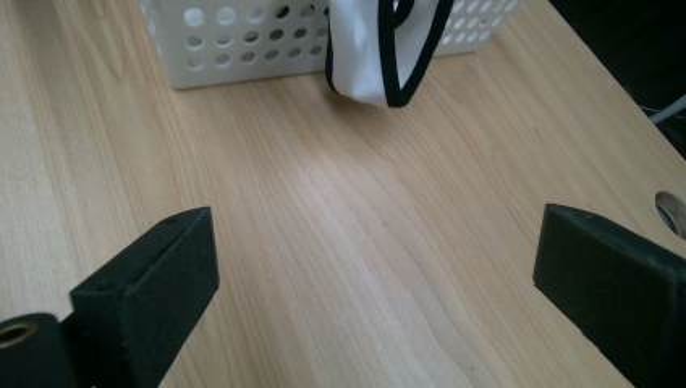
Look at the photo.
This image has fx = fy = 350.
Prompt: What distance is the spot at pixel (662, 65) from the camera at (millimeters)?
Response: 1618 mm

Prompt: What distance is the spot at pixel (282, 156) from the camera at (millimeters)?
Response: 211 mm

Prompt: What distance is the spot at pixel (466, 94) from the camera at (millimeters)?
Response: 297 mm

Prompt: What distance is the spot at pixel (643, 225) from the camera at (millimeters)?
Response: 298 mm

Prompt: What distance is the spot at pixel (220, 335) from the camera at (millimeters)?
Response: 159 mm

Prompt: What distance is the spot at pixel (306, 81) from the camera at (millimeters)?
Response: 243 mm

